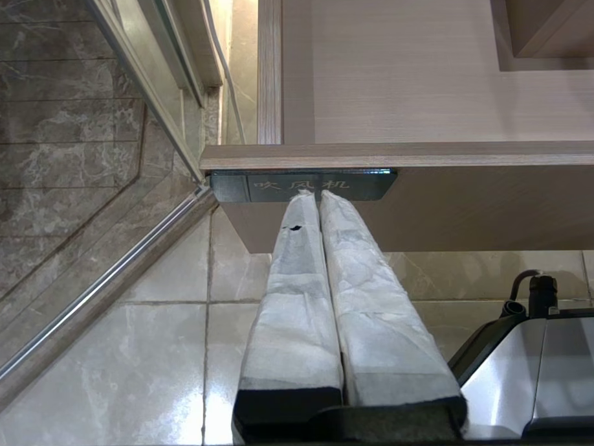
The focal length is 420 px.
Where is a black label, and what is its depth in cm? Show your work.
Location: (260, 185)
Opposite edges: (212, 187), (393, 184)
Apparent size = √((393 − 212)² + (187 − 184)²) = 181 px
True size ≈ 9.5 cm
Depth = focal length × true size / apparent size = 420 × 9.5 / 181 = 22.0 cm
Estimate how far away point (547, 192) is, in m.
0.236
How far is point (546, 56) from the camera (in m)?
0.434
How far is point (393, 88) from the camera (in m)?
0.429
